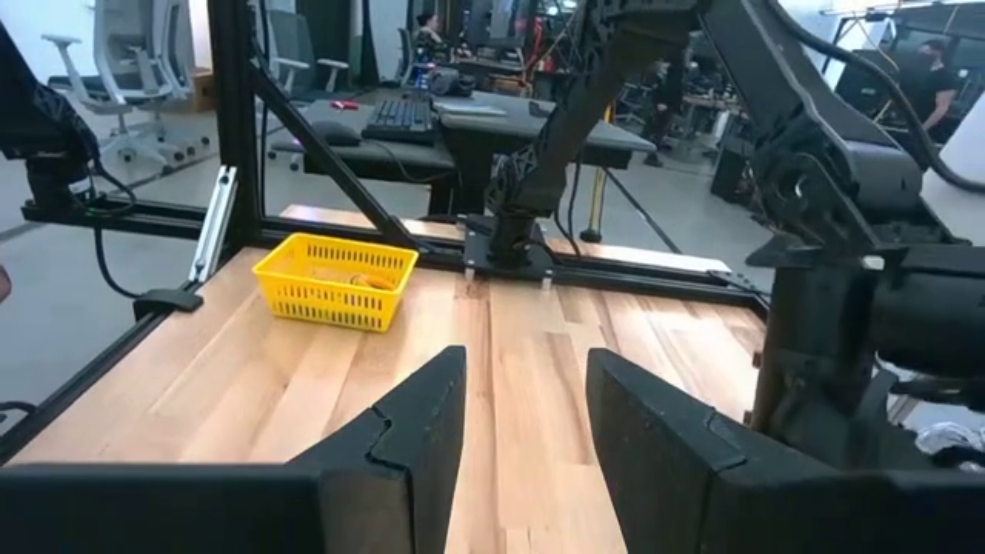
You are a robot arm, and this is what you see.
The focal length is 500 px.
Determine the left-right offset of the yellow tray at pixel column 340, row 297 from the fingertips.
left by 164 millimeters
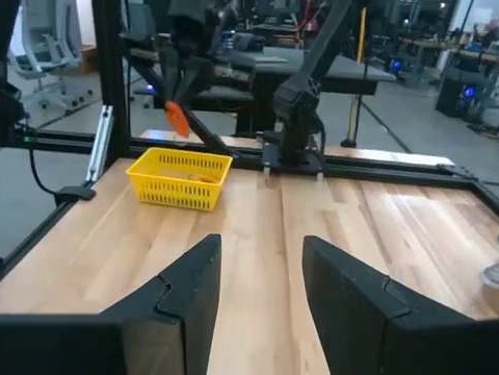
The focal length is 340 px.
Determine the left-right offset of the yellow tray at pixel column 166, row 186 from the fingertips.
left by 121 millimeters
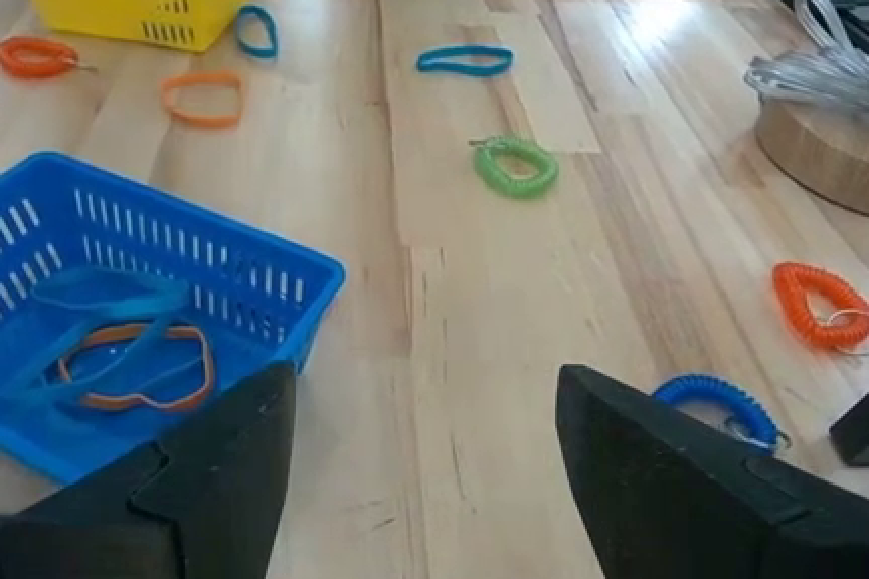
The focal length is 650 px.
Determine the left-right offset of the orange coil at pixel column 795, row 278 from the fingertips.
right by 204 millimeters
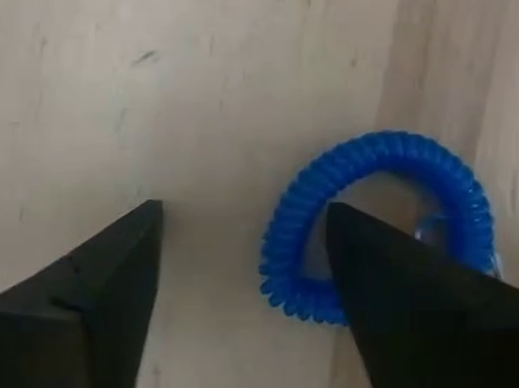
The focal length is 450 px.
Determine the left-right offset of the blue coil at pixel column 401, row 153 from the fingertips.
right by 34 millimeters
